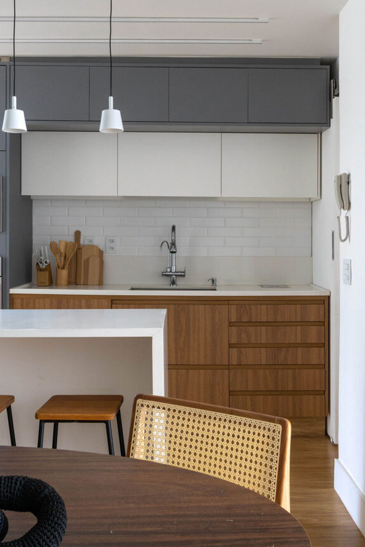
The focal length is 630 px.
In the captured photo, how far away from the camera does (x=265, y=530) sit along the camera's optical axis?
3.41ft

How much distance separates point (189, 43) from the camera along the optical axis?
420 cm

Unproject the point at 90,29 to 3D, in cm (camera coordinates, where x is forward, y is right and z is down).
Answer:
(390, -58, -155)

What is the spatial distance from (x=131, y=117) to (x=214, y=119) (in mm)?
594

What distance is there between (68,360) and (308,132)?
9.09 ft

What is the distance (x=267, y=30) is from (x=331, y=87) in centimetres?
83

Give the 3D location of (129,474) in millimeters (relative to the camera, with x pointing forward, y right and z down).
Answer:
(1309, -110, 413)

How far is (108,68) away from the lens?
440cm

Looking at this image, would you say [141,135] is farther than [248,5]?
Yes

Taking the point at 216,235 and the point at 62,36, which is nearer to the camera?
the point at 62,36

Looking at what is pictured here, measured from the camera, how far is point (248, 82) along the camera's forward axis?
4.51 metres

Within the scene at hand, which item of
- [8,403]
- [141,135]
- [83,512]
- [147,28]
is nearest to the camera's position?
[83,512]

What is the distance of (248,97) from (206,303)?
1.52 meters

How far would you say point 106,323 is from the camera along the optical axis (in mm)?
2600

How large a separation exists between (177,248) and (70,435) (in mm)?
2458

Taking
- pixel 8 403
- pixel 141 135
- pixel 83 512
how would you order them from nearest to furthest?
pixel 83 512 < pixel 8 403 < pixel 141 135

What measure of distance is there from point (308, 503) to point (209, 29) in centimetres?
282

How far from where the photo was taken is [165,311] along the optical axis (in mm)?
3099

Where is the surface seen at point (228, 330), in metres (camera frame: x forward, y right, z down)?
(4.50, 0.33, 0.40)

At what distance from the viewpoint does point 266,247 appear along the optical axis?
517 cm

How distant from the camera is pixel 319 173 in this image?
4.80 m

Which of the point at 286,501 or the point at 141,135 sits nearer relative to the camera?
the point at 286,501

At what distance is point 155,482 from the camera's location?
1.26m
